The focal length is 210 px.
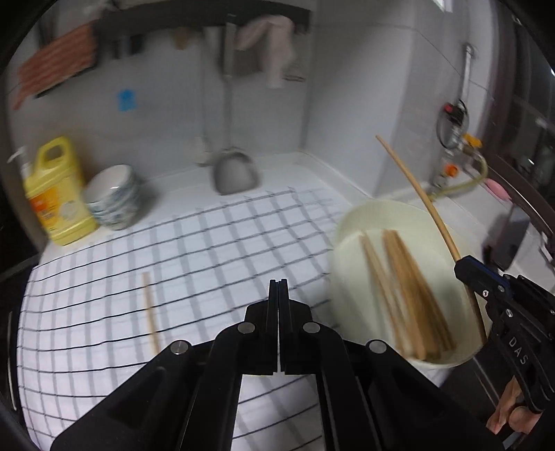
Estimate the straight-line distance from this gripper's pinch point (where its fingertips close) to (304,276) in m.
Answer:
0.181

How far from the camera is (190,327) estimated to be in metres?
0.233

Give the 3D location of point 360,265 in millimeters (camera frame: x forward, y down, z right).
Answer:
(297, 50, 124)

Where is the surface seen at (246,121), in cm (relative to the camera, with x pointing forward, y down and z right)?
(44.0, -25.5, -7.2)

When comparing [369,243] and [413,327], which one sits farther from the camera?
[369,243]

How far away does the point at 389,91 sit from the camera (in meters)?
0.278

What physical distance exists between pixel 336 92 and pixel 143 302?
54.1cm

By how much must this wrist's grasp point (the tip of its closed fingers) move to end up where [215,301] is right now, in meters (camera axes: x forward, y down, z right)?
(0.134, 0.058, -0.081)

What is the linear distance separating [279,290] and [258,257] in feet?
0.721

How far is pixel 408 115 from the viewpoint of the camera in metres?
0.292

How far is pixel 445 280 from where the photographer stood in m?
0.278

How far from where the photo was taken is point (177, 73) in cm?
29.2

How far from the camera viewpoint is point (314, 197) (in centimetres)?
43.7

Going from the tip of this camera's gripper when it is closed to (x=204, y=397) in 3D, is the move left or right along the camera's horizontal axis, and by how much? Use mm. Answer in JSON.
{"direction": "left", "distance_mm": 20}

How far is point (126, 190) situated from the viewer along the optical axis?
30.7cm

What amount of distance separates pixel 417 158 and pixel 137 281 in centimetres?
61.1

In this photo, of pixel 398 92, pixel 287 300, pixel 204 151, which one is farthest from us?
pixel 204 151

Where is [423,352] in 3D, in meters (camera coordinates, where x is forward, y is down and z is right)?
(0.189, 0.153, 0.186)

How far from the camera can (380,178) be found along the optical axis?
1.237 ft

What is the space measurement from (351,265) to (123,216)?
0.402 m

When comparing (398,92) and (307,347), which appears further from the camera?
(398,92)

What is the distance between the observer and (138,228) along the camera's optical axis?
1.072ft

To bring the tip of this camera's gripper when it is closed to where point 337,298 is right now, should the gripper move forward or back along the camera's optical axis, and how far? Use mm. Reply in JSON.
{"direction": "forward", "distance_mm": 122}

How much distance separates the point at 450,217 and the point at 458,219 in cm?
3.0

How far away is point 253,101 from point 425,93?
371 mm

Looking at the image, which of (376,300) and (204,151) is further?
(204,151)

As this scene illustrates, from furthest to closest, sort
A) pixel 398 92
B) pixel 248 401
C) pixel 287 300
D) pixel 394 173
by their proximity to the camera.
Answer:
1. pixel 394 173
2. pixel 398 92
3. pixel 248 401
4. pixel 287 300
